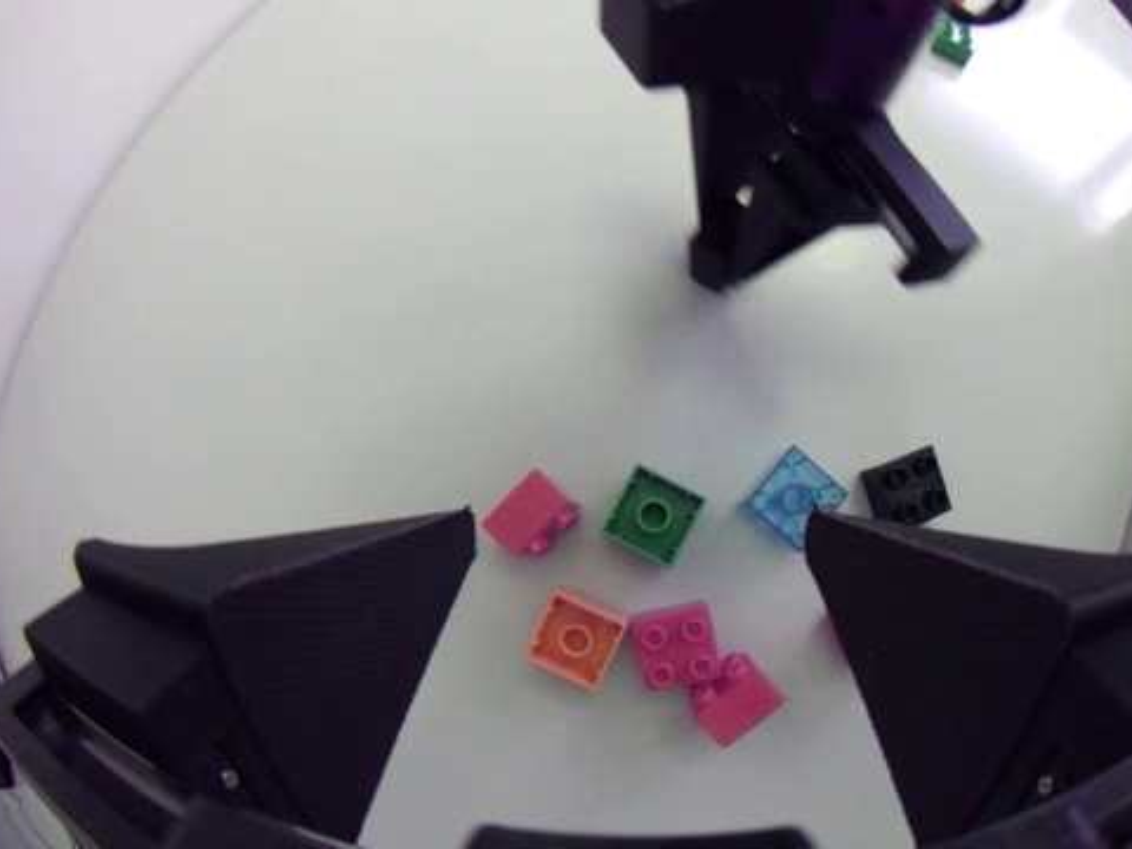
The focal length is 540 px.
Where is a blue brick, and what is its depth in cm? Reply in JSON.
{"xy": [798, 491], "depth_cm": 20.5}
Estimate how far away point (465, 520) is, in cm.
10.5
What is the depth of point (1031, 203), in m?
0.265
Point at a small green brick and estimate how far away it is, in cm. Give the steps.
Position in the image: (652, 517)
Endpoints: (619, 498), (686, 532)
Span in the image = √((686 - 619)² + (532 - 498)²) = 75 px
Real span ≈ 3.0 cm
Depth = focal length · real span / span in the image = 540 · 3.0 / 75 = 21.6 cm
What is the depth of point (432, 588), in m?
0.089
